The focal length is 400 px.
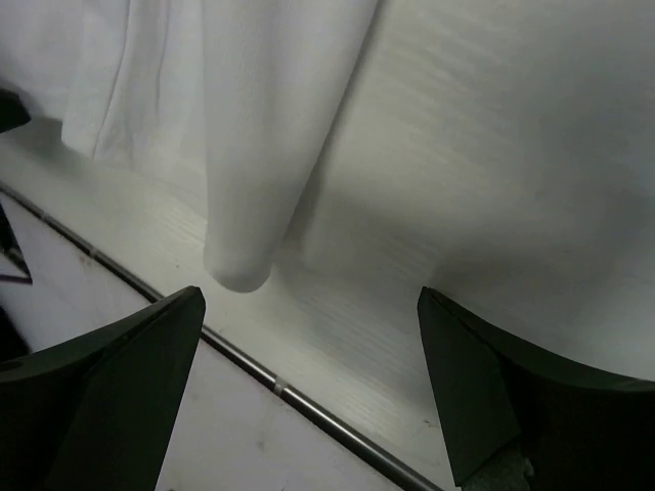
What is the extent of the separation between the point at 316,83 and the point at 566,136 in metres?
0.07

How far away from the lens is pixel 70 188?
24.6 cm

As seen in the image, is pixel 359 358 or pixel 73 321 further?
pixel 73 321

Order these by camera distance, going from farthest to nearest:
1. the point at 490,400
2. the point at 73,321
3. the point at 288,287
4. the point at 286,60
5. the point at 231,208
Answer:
the point at 73,321 > the point at 288,287 > the point at 231,208 > the point at 286,60 > the point at 490,400

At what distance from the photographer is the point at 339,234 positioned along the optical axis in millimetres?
154

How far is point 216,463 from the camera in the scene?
36.8cm

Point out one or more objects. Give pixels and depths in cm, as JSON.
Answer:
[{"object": "metal rail", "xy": [307, 399], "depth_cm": 22.8}]

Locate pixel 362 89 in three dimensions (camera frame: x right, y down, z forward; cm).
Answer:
(1.1, -4.9, 12.0)

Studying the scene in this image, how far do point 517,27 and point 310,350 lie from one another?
0.16 meters

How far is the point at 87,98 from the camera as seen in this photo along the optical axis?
6.80 inches

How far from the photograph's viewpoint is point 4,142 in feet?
0.85

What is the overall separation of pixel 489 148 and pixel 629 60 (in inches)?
1.36

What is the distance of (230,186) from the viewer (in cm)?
13.5

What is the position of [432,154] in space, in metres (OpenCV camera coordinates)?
(0.031, -0.029, 0.120)

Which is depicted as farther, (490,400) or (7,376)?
(490,400)

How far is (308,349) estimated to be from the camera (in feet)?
0.66

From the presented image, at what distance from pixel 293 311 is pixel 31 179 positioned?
0.697 feet

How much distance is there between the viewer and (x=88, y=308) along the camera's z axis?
0.33 metres
